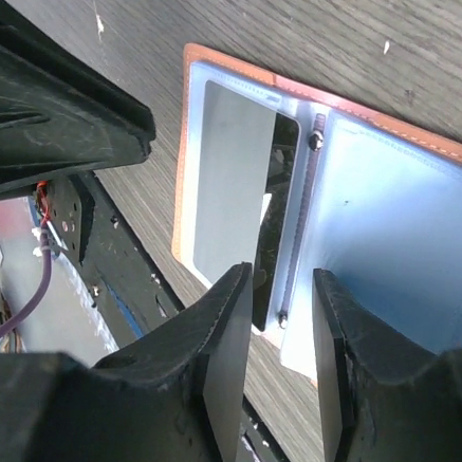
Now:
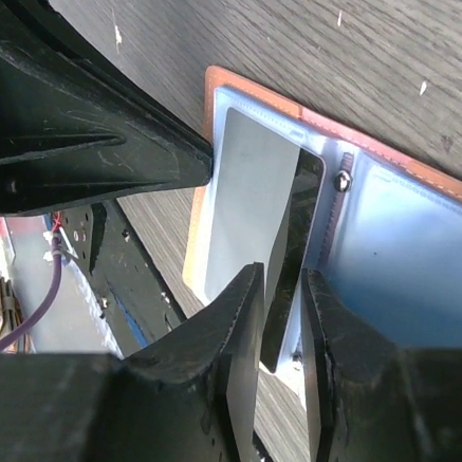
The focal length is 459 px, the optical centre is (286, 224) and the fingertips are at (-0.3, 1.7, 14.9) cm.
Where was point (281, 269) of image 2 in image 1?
[263, 229]
